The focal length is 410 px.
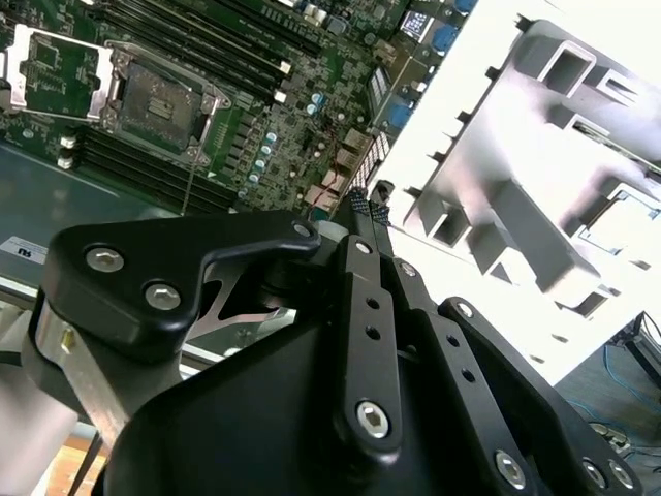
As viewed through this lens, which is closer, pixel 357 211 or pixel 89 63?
pixel 357 211

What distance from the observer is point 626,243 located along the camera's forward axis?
1.261 feet

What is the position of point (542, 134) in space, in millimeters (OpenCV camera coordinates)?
(184, -96, 350)

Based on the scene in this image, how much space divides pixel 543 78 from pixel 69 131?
0.392m

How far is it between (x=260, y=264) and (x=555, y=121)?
12.91 inches

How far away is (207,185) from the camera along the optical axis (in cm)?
36.8

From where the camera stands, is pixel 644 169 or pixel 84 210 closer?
pixel 84 210

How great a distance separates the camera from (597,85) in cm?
30.6

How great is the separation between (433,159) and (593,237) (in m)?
0.171

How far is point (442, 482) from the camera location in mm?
66

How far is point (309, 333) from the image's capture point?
3.34 inches

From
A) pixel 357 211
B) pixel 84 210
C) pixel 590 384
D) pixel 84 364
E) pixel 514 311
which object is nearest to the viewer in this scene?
pixel 84 364

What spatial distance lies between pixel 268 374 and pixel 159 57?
32.0cm

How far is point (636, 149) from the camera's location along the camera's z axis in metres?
0.352

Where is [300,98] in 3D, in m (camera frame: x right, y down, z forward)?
(-0.023, -0.118, 0.328)

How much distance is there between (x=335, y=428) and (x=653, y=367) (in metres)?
1.322

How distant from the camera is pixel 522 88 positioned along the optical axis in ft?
1.088

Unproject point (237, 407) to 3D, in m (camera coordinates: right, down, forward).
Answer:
(-0.014, 0.025, 0.062)

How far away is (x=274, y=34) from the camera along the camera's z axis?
30.3 cm

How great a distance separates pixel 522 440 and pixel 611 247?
0.380m

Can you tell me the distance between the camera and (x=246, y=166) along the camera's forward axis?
0.360 metres

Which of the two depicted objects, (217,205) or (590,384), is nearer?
(217,205)

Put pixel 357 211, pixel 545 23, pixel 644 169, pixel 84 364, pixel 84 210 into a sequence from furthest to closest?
pixel 644 169 → pixel 84 210 → pixel 545 23 → pixel 357 211 → pixel 84 364
